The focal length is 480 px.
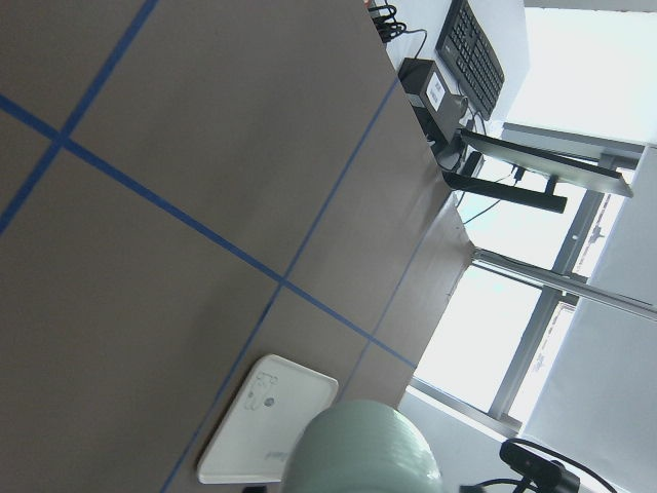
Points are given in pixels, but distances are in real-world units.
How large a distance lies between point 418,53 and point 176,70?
0.644m

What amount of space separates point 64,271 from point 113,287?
0.055 metres

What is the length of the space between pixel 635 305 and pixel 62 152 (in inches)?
52.20

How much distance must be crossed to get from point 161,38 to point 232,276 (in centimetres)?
29.0

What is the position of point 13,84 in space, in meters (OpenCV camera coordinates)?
(-0.251, -0.131, 0.377)

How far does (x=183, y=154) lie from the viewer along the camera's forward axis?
51.3 centimetres

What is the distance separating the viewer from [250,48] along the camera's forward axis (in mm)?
542

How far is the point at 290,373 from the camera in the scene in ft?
2.537

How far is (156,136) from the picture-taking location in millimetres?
483

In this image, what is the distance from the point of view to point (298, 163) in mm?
653

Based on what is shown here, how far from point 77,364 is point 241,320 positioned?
0.716 feet

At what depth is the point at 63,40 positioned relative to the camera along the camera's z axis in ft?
1.299

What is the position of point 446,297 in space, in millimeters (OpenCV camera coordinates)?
(296, 123, 1201)

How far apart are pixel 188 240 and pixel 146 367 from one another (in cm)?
15.6

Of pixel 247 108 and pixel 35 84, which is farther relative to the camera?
pixel 247 108

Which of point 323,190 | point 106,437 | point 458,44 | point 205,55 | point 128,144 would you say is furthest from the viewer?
point 458,44

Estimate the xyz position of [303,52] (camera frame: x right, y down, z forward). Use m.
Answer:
(-0.032, -0.247, 0.603)

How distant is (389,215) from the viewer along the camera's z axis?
2.866ft

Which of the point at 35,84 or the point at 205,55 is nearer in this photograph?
the point at 35,84

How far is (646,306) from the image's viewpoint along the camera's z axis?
1.215 m

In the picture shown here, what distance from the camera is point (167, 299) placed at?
21.70 inches

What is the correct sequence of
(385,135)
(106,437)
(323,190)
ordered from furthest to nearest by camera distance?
(385,135) > (323,190) > (106,437)

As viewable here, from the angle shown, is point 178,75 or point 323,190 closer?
point 178,75
